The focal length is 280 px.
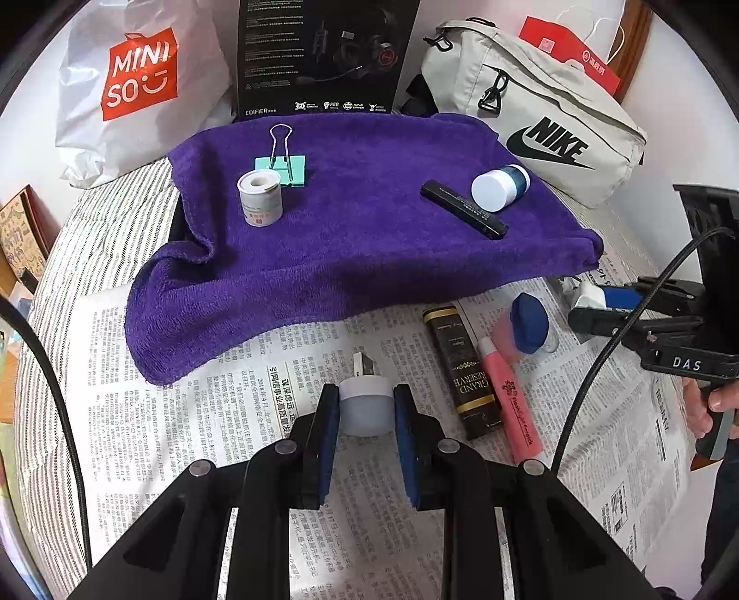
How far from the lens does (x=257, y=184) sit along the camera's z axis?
16.6 cm

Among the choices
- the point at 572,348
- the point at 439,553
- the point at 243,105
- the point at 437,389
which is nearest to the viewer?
the point at 439,553

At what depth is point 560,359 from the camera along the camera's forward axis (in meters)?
0.168

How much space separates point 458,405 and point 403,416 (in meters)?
0.055

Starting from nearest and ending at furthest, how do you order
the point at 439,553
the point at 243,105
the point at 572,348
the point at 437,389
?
the point at 439,553 < the point at 437,389 < the point at 572,348 < the point at 243,105

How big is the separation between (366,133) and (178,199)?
0.657 ft

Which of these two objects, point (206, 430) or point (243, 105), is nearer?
point (206, 430)

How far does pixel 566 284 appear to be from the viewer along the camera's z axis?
211mm

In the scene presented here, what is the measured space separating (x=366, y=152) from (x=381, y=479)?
0.914 feet

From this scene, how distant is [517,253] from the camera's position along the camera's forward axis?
16.5 cm

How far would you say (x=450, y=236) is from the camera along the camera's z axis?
203mm

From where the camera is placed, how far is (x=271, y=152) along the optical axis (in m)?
0.225

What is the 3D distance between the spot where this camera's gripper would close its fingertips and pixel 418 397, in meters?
0.031

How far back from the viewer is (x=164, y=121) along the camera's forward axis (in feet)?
0.593

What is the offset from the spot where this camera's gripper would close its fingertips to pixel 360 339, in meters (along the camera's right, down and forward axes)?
(-0.002, -0.024, 0.025)

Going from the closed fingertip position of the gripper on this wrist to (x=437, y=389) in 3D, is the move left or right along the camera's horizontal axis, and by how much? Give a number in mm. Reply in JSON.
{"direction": "right", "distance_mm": 39}

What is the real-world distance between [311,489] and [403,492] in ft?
0.237

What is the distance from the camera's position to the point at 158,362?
11.7cm

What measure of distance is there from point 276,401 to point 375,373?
53 millimetres

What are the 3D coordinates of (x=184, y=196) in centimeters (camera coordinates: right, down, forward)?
(-11.9, -8.2, 14.6)

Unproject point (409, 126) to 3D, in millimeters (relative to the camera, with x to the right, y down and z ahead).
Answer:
(49, -215, 258)

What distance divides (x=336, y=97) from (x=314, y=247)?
26.7 cm

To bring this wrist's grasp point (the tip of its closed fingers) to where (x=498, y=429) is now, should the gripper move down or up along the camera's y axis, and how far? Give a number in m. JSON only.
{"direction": "down", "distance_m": 0.022}

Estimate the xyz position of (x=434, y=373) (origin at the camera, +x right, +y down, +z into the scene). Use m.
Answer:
(0.038, 0.029, 0.152)

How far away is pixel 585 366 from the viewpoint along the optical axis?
0.168 m

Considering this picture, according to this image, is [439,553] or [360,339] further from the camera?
[360,339]

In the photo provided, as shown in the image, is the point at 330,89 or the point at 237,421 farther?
the point at 330,89
